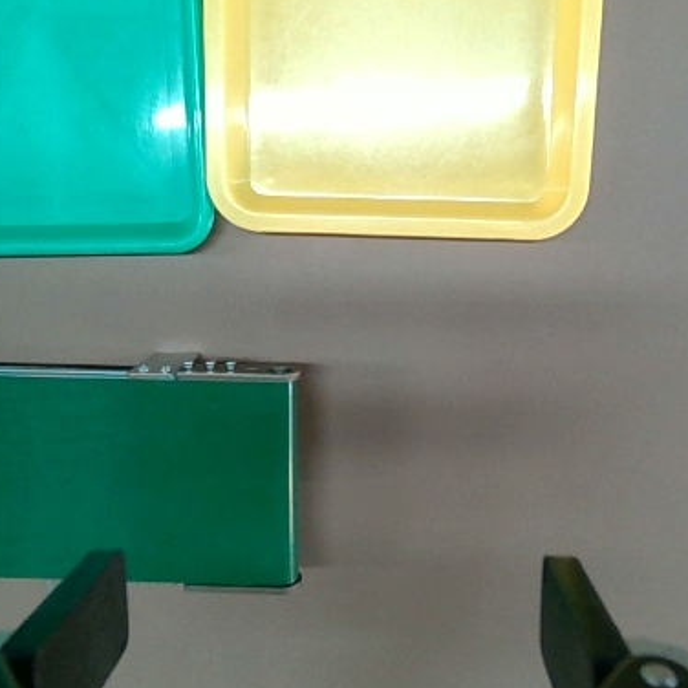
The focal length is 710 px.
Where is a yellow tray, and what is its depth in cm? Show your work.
Position in the image: (401, 41)
Edge pixels: (207, 57), (599, 57)
Apparent size = 599 - 207 = 392 px
Actual size ≈ 26.4 cm
Depth = focal length × actual size / apparent size = 710 × 26.4 / 392 = 47.8 cm
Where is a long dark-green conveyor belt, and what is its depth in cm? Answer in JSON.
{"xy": [37, 471], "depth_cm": 48.6}
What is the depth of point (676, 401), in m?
0.541
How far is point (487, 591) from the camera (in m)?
0.572
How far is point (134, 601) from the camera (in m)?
0.582
